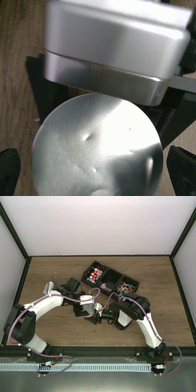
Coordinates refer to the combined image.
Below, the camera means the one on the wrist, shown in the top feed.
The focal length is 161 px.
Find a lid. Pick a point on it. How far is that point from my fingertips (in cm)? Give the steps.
Where the fingertips would meet: at (93, 157), depth ≈ 9.5 cm
Lid: at (97, 149), depth ≈ 9.6 cm
Ahead = object depth - fingertip depth = 9.6 - 9.5 = 0.1 cm
Right of the fingertips ≈ 0.2 cm
Down from the fingertips ≈ -0.5 cm
Straight-line distance = sqrt(ahead^2 + right^2 + down^2) = sqrt(0.1^2 + 0.2^2 + (-0.5)^2) = 0.5 cm
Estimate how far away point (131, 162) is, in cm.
9.6
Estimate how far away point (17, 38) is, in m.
0.182
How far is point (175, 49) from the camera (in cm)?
4.3
